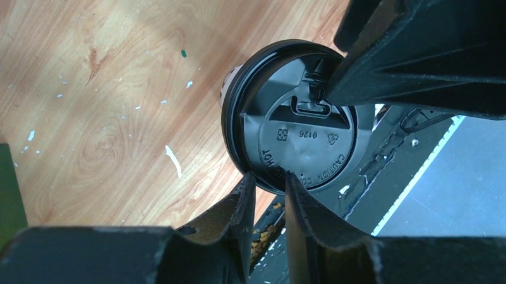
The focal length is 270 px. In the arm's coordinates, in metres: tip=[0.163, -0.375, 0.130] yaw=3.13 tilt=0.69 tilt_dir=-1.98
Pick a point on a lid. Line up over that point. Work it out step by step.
Lid: at (294, 134)
Spot straight below the gripper: (270, 177)
Gap right in the image ≈ 0.013 m
Gap up in the image ≈ 0.024 m
Image right, in the arm's axes = (cos(yaw), sin(yaw)) = (cos(3.13), sin(3.13)) = (-1.000, 0.012)
Image up, in the arm's axes = (-sin(yaw), cos(yaw)) = (-0.012, -1.000)
Move = gap right * image right + gap up * image up = 0.013 * (-1.000, 0.012) + 0.024 * (-0.012, -1.000) = (-0.013, -0.024) m
New position = tip + move = (0.163, -0.375) + (-0.013, -0.024) = (0.150, -0.399) m
Distance to move = sqrt((-0.013)^2 + (-0.024)^2) = 0.027 m
Lined up already (within 0.02 m)? 0.027 >= 0.02, so no
